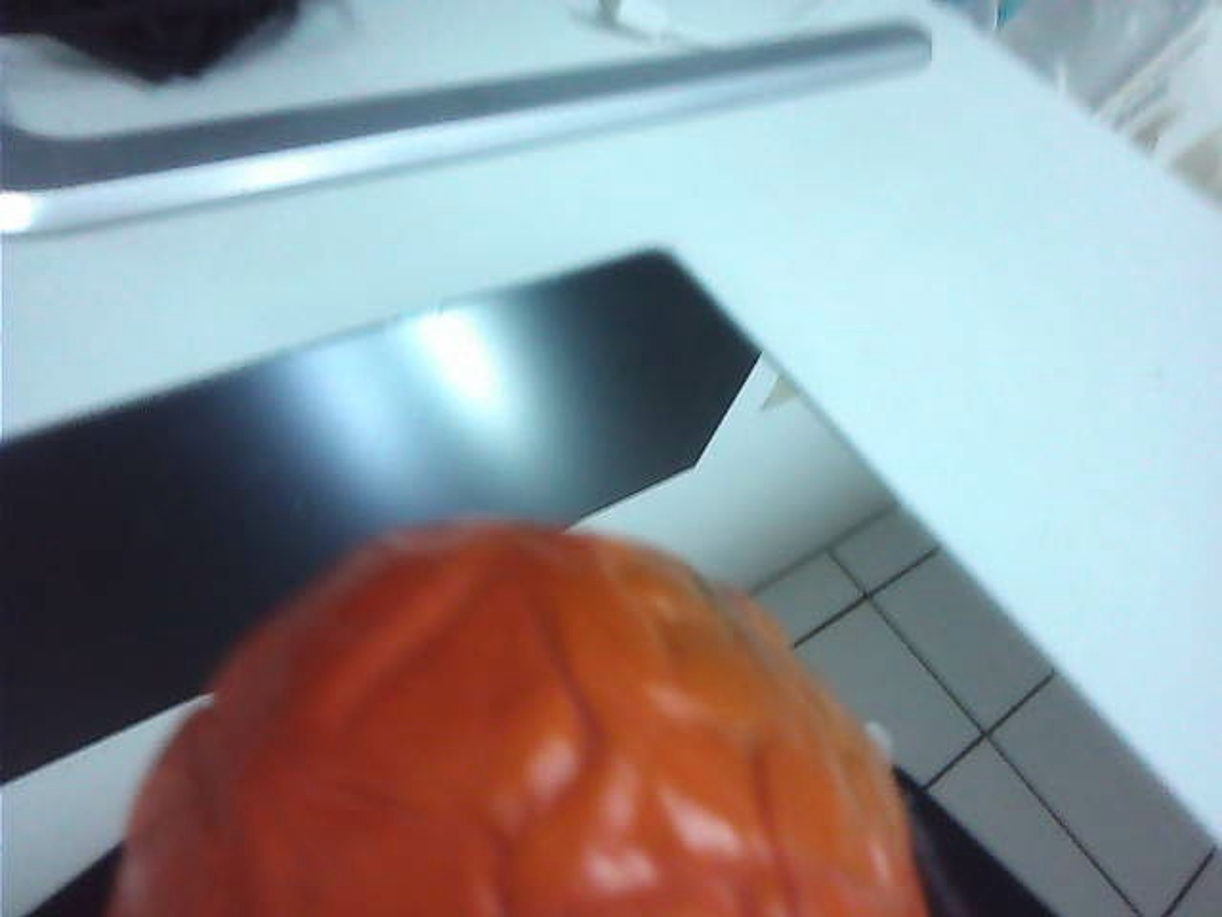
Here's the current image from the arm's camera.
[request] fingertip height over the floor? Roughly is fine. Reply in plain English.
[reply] The tool tip's height over the floor is 4 cm.
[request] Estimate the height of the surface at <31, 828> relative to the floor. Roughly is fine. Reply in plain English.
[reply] The surface at <31, 828> is 0 cm above the floor.
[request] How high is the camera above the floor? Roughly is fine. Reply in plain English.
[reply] The lens's height over the floor is 14 cm.
